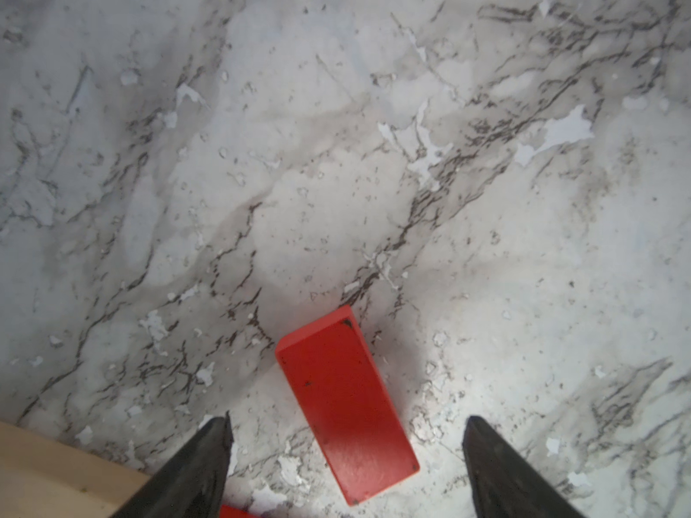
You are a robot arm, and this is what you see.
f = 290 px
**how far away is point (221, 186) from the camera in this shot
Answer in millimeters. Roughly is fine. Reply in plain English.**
The distance between the lens and point (221, 186) is 107 mm.

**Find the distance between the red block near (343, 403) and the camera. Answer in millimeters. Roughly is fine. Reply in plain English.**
In camera coordinates, the red block near (343, 403) has a depth of 96 mm.

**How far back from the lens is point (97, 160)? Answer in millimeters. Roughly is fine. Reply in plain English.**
From the look of it, point (97, 160) is 103 mm from the camera.

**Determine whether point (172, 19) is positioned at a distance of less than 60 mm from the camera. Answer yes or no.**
no

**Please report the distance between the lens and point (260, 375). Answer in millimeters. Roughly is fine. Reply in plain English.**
Point (260, 375) is at a depth of 112 mm.

